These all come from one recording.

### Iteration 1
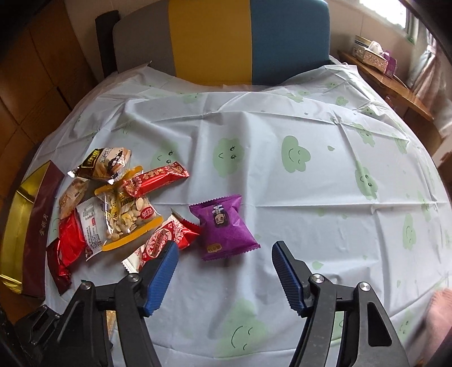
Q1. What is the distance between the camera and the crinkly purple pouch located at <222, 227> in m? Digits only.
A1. 0.157


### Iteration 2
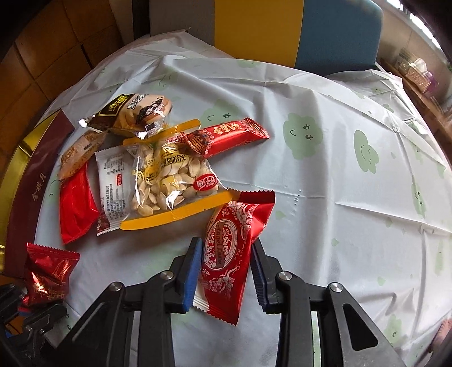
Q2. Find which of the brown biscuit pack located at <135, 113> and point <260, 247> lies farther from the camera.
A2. brown biscuit pack located at <135, 113>

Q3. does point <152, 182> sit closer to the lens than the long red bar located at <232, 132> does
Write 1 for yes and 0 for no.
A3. 1

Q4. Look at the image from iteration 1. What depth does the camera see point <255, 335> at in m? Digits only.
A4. 0.126

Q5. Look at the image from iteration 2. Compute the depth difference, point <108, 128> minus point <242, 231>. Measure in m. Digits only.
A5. 0.037


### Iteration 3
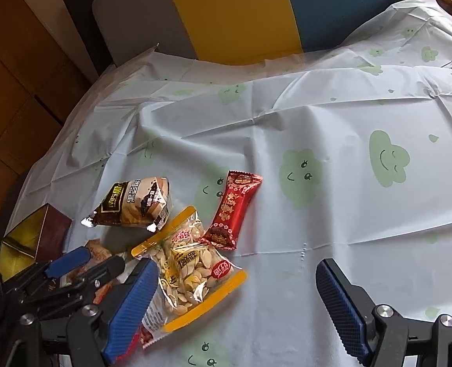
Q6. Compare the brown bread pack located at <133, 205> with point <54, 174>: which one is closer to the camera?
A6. brown bread pack located at <133, 205>


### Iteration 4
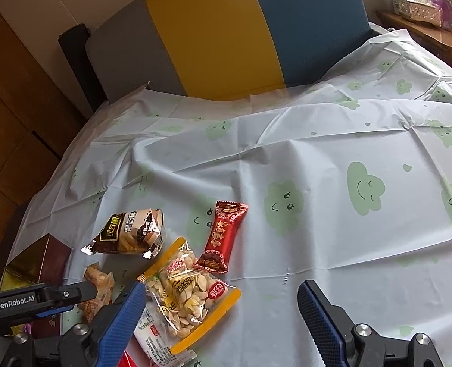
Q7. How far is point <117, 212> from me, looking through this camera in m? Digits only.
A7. 0.329

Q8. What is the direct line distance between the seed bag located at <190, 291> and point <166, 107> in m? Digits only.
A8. 0.652

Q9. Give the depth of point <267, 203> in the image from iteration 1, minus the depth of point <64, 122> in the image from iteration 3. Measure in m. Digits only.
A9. -0.914

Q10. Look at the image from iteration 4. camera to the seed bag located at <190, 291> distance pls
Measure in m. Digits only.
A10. 0.187

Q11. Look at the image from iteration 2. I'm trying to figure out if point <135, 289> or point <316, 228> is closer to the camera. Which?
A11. point <135, 289>

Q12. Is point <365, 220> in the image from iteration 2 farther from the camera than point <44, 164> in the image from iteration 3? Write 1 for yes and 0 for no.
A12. 0

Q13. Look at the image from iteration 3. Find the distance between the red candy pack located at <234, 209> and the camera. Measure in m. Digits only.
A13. 0.221

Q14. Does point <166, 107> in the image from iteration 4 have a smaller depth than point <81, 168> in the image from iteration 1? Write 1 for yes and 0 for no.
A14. 0

